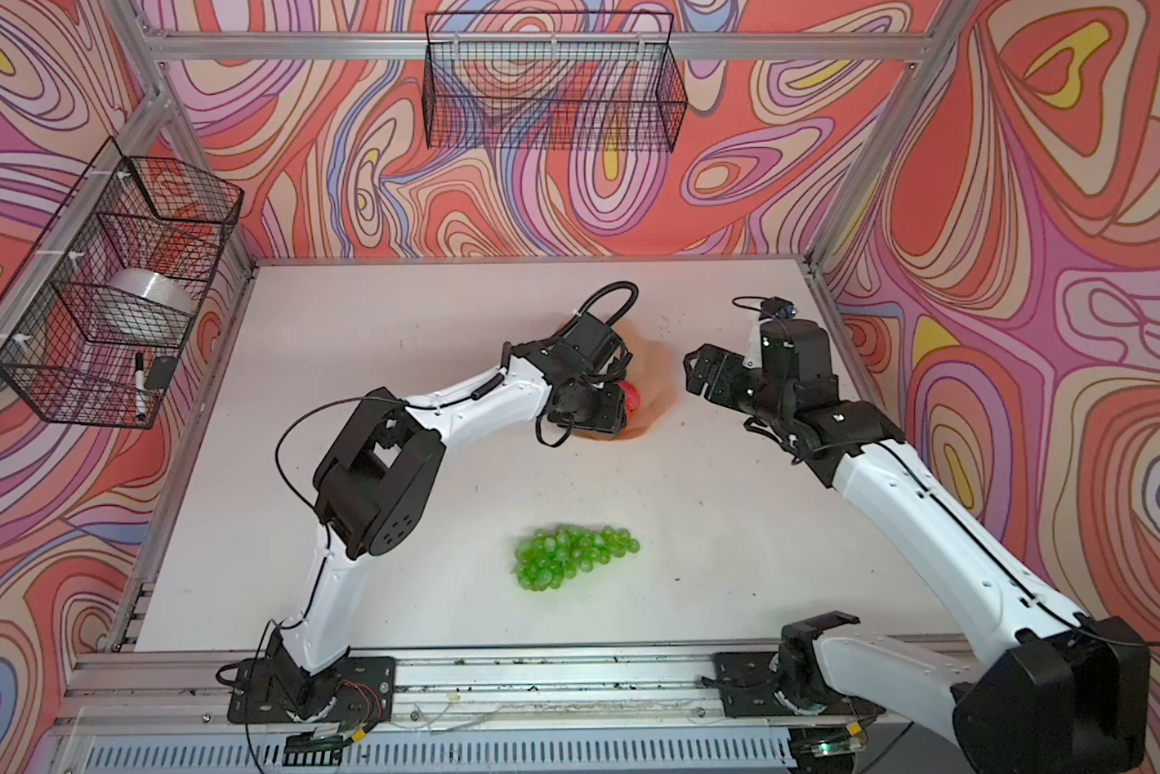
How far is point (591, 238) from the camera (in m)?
1.25
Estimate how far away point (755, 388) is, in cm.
69.6
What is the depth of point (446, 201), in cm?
117.2
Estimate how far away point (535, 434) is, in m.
0.78
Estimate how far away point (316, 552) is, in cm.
58.2
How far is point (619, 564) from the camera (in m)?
0.85
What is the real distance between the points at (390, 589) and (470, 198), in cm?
70.7
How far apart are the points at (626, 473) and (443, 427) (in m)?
0.49
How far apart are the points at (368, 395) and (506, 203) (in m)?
0.71
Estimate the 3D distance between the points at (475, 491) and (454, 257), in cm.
53.8
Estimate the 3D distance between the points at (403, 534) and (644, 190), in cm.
83.8
